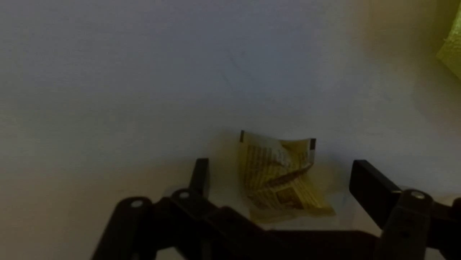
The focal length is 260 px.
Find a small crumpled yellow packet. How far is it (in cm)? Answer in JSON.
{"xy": [277, 176], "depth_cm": 14.8}
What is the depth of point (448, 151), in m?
0.163
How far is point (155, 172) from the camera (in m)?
0.157
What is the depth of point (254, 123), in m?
0.155
